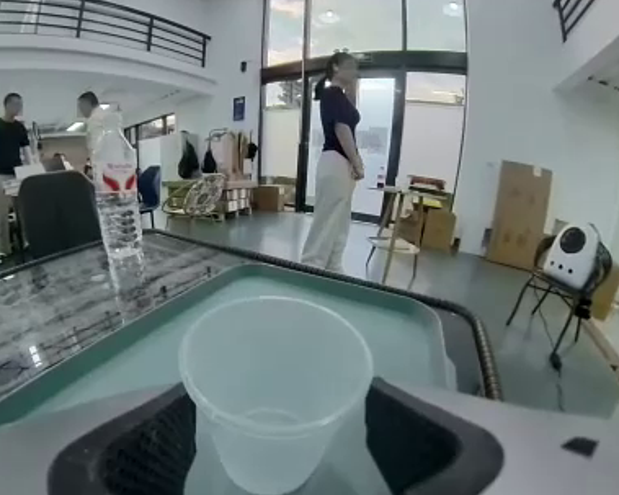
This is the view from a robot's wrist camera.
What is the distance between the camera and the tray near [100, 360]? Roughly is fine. 6 in
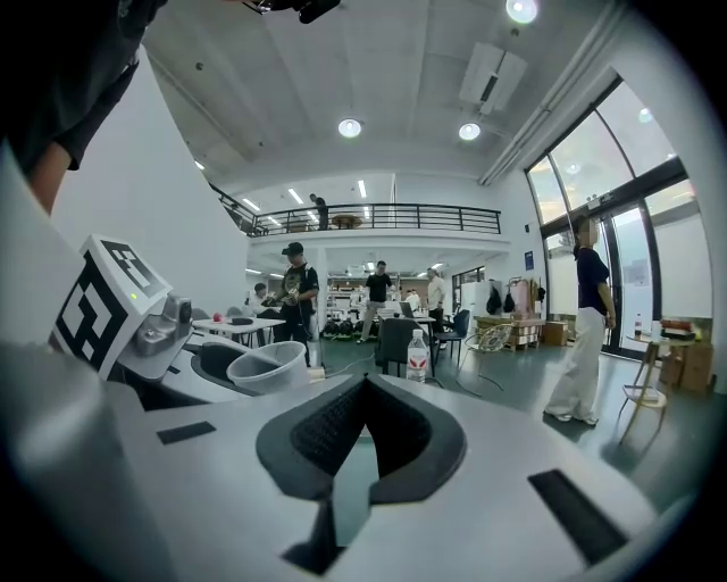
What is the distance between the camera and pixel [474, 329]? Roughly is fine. 144 in
